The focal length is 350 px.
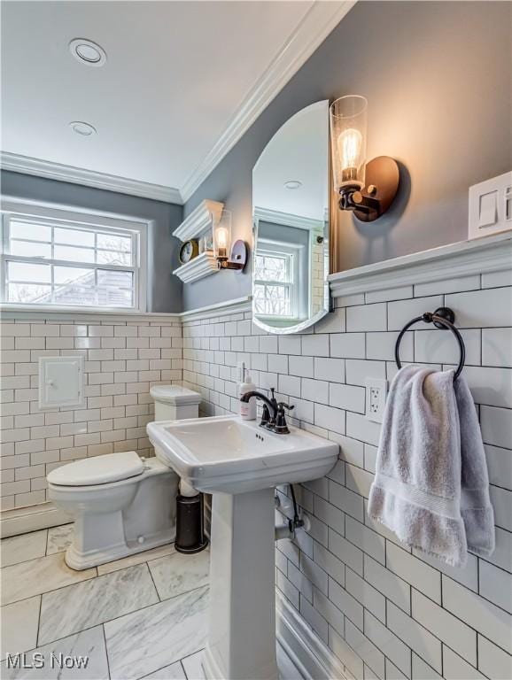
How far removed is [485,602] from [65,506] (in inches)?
77.4

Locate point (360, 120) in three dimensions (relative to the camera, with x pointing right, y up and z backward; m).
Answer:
(0.32, 0.67, -1.07)

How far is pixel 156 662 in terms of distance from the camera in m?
1.40

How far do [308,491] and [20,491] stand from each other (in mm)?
2053

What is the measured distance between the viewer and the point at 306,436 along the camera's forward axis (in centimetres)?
134

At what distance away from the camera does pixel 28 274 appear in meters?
2.49

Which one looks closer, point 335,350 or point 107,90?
point 335,350

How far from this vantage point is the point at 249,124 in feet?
6.03

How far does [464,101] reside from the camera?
841mm

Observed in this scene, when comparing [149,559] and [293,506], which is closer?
[293,506]

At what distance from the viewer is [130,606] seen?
168 cm

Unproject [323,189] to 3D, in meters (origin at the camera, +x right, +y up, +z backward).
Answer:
(0.25, 0.55, -1.27)

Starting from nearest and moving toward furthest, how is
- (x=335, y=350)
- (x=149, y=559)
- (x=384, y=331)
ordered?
(x=384, y=331)
(x=335, y=350)
(x=149, y=559)

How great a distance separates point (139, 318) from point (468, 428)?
2424 mm

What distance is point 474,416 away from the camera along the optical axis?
2.49 ft

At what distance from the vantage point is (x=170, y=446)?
3.89 ft

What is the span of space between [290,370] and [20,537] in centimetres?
219

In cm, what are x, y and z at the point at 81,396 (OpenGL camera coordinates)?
(-126, -41, -252)

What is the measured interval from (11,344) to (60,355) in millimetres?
293

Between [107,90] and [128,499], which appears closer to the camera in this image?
[107,90]

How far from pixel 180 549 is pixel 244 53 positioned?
2601 mm

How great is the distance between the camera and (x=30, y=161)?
7.57 ft

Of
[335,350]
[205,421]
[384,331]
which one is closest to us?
[384,331]
